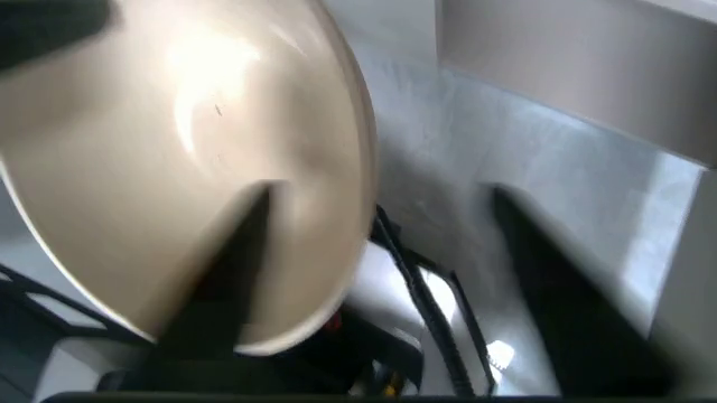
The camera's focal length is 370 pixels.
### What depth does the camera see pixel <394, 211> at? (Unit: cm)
71.1

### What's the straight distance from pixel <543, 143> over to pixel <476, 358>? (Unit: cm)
39.4

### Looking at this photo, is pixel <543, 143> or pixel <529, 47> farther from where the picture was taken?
pixel <543, 143>

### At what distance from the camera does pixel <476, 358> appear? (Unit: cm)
45.6

